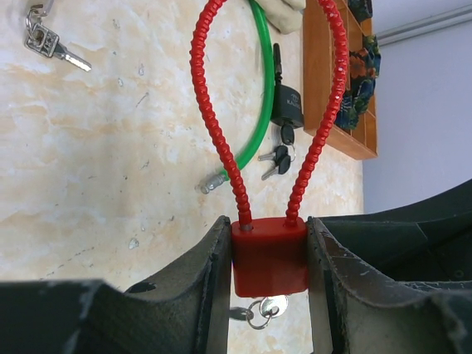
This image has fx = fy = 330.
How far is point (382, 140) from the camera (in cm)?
81.2
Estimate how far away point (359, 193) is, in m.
0.743
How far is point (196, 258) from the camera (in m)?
0.096
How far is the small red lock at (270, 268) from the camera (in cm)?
14.3
